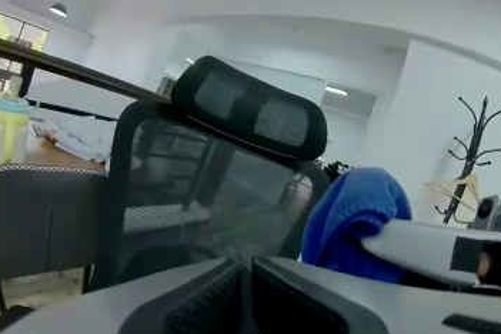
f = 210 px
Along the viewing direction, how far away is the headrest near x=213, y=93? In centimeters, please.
45.3 centimeters
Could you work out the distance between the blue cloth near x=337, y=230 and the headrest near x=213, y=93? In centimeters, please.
39.6 centimeters
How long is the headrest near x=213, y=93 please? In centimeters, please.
35.5 centimeters
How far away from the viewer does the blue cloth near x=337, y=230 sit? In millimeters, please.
123 millimeters
